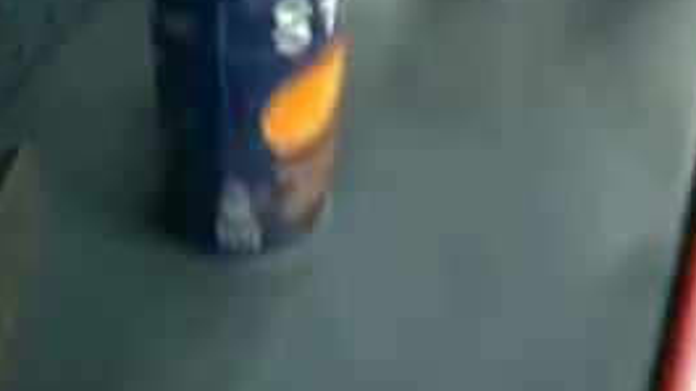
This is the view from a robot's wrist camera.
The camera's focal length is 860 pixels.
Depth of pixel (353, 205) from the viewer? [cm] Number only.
35.6
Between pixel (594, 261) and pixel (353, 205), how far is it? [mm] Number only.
99
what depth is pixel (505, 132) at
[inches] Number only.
15.2
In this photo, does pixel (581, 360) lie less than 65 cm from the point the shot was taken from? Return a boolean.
True
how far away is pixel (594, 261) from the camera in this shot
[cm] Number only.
34.6
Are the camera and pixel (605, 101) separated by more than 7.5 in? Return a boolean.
True
